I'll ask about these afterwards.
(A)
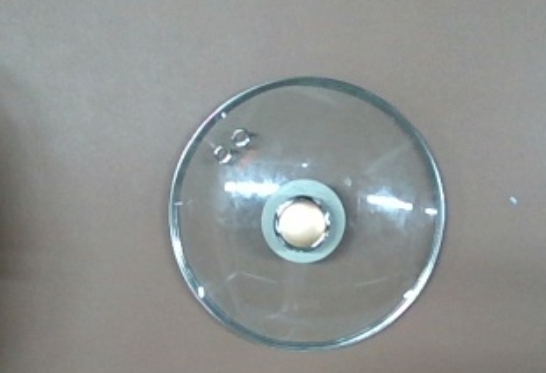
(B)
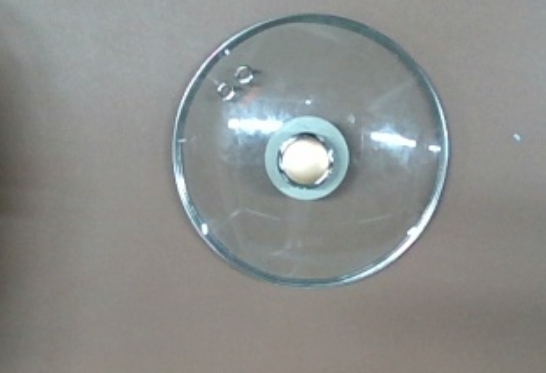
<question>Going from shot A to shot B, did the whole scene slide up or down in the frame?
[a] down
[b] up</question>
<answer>[b]</answer>
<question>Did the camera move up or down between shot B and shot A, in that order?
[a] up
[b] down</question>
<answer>[a]</answer>
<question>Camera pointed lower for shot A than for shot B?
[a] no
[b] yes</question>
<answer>[a]</answer>
